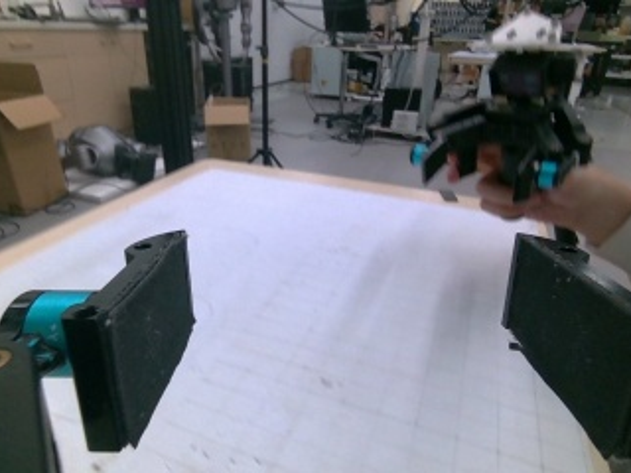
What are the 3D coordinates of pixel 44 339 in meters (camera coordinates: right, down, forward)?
(-0.048, 0.018, 0.074)

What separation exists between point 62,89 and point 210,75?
4.094 feet

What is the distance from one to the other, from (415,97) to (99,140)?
234.5 cm

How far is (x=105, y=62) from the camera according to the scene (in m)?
2.901

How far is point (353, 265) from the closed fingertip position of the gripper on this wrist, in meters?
0.332

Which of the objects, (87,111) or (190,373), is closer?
(190,373)

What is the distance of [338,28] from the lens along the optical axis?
3.496 metres

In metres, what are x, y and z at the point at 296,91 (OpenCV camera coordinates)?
(-0.230, -1.753, 5.172)

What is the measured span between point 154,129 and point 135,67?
54.9 cm

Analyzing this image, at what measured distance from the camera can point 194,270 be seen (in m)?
0.421

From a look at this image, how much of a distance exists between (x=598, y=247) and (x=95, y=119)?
3142mm

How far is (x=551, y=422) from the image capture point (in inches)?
10.82

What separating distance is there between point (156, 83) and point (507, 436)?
1432mm

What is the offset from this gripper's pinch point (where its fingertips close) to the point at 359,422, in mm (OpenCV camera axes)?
(21, 110, 155)

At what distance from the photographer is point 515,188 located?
338mm

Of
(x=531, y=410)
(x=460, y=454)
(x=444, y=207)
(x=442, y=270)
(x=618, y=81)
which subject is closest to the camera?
(x=460, y=454)

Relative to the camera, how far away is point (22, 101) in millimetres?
1843

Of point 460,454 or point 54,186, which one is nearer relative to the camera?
point 460,454

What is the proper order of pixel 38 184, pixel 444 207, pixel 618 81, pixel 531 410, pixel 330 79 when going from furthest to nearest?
pixel 618 81 > pixel 330 79 > pixel 38 184 > pixel 444 207 > pixel 531 410

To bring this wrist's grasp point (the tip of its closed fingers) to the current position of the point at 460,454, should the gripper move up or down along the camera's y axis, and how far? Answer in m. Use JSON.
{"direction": "down", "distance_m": 0.120}

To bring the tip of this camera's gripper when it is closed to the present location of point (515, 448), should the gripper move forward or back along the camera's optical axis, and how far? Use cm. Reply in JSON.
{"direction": "forward", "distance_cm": 14.3}

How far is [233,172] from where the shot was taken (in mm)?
696

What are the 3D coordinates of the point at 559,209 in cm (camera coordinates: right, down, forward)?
(23.1, -2.5, 41.0)

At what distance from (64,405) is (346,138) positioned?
3.347m

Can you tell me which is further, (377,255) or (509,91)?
(377,255)

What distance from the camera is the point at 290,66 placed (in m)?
5.118

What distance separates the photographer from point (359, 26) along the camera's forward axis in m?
3.466
